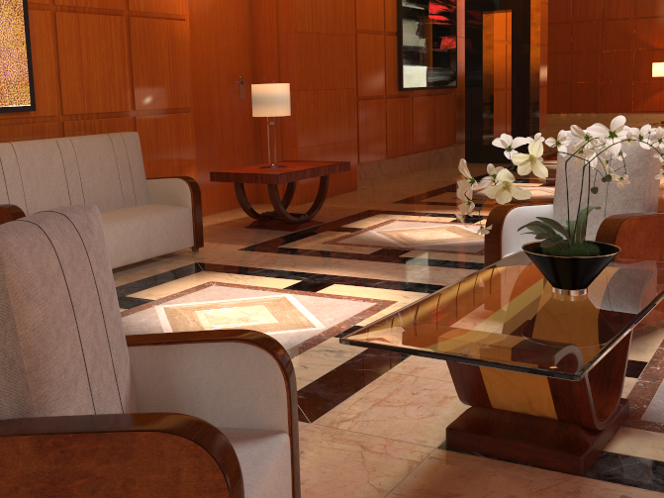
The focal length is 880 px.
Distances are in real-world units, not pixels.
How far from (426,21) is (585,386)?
993cm

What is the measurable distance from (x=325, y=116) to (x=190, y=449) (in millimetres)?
8109

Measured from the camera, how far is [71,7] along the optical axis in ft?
21.2

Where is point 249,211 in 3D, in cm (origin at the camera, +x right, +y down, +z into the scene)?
(-73, -33, 771)

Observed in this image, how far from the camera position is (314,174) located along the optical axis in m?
7.62

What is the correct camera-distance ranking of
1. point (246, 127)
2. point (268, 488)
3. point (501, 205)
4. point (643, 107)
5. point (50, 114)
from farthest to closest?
1. point (643, 107)
2. point (246, 127)
3. point (50, 114)
4. point (501, 205)
5. point (268, 488)

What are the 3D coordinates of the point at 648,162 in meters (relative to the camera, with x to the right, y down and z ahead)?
(1.56, -0.42, 4.37)

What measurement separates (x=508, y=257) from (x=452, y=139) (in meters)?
9.77

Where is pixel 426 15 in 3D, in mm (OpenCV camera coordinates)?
(1291, -3213, 12035)

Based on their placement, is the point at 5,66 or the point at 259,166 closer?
the point at 5,66

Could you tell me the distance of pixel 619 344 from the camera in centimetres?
324

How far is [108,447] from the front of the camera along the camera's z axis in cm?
171

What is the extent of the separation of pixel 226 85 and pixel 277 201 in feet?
6.43

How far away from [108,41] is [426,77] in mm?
6240

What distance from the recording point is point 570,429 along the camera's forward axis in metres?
2.94

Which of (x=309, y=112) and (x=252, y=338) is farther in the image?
(x=309, y=112)

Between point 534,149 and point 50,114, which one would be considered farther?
point 50,114

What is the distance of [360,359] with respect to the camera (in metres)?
4.04

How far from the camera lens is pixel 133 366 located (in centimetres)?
234

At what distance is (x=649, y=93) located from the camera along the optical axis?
22.9 m

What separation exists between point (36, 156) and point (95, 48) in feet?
4.16

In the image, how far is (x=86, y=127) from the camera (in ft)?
21.8

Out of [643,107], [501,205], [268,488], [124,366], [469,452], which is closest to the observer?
[268,488]
